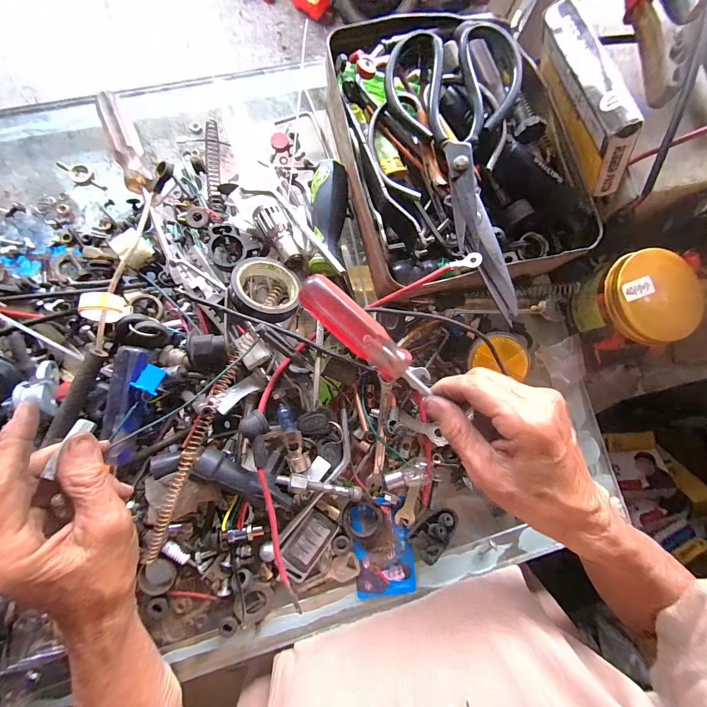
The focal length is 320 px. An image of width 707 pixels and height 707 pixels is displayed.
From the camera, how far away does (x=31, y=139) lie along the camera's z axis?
12.07 inches

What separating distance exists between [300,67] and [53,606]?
1.586ft

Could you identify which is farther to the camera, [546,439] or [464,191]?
[464,191]

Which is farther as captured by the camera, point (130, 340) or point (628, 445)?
point (628, 445)

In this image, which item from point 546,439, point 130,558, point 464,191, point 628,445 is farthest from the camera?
point 628,445

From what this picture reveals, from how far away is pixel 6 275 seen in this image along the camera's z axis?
0.285 metres

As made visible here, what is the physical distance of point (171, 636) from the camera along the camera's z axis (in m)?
0.277

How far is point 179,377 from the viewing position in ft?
0.879

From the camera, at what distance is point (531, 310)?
1.063 ft

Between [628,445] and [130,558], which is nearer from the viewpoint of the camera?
[130,558]

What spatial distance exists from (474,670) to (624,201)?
1.260ft

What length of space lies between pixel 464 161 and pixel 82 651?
0.429m

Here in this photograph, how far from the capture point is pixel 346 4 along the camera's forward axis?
1.411 m

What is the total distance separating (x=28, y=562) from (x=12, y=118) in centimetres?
40.4

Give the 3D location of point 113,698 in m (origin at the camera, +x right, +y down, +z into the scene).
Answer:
(-0.166, 0.239, 0.220)

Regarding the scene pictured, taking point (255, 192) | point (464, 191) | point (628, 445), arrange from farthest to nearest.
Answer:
1. point (628, 445)
2. point (255, 192)
3. point (464, 191)

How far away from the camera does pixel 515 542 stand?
30.9 centimetres

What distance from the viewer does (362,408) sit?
289 mm

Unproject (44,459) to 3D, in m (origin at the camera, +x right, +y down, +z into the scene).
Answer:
(-0.191, 0.066, 0.197)

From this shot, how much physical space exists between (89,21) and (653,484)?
9.170 ft

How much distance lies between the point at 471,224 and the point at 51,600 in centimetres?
36.3

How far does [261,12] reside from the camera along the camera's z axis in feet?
4.752

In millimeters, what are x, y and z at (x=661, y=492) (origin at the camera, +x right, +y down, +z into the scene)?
(902, 406, 933)
